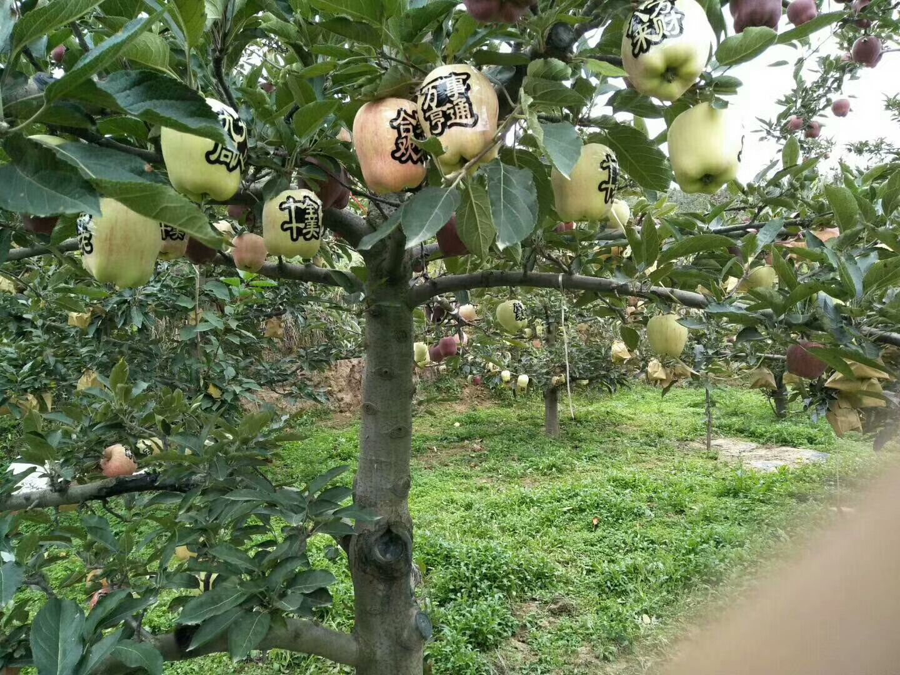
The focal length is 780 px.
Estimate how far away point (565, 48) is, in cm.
65.0
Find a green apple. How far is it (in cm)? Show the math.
Position in the image: (705, 147)
Edge pixels: (697, 192), (712, 106)
Size in the image = √((712 − 697)² + (192 − 106)²) = 87 px
True size ≈ 7.6 cm
Distance = focal length × true size ÷ size in the image = 780 × 7.6 ÷ 87 = 68.1 cm
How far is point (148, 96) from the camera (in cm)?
49.6
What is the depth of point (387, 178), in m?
0.690
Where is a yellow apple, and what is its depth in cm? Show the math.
Position in the image: (458, 114)
Edge pixels: (447, 65), (469, 159)
Size in the image = √((469 − 447)² + (159 − 65)²) = 97 px
True size ≈ 7.7 cm
Distance = focal length × true size ÷ size in the image = 780 × 7.7 ÷ 97 = 61.9 cm
